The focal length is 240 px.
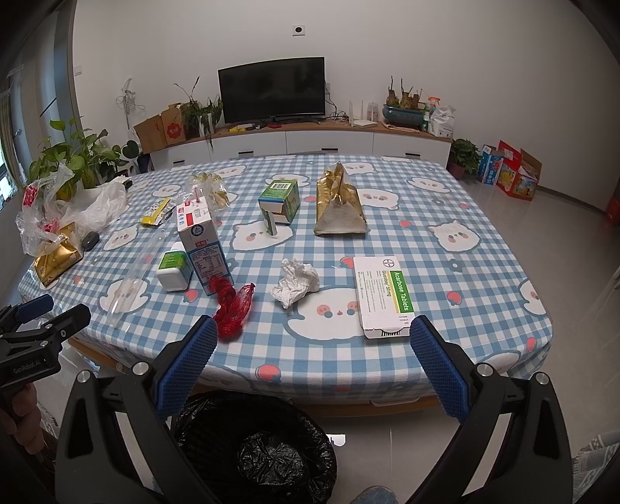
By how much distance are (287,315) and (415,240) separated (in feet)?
0.777

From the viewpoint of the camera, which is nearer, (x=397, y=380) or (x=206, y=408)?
(x=397, y=380)

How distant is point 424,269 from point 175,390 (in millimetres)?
331

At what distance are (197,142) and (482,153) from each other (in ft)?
7.491

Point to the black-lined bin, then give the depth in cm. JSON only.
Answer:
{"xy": [217, 430], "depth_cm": 37.7}

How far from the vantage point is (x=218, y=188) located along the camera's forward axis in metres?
0.442

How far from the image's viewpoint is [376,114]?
1.471 metres

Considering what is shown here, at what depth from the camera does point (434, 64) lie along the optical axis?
3.778 ft

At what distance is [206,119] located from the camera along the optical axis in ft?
4.384

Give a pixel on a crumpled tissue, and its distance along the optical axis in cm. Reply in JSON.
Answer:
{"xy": [296, 286], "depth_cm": 27.2}

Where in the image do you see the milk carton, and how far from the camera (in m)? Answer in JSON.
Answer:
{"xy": [201, 248], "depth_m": 0.249}

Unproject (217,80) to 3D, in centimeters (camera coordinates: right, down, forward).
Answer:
(-72.2, -125.9, 130.5)

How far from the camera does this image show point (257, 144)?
145.2 cm

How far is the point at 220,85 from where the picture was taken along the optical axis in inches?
49.47

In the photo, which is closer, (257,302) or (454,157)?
(257,302)

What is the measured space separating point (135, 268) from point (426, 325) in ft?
1.422

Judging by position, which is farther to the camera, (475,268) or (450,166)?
(450,166)

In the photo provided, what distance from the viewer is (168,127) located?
4.296ft

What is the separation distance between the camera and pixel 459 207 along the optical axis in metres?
0.448

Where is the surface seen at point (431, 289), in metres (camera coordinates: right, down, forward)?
(0.155, 0.049, 0.293)
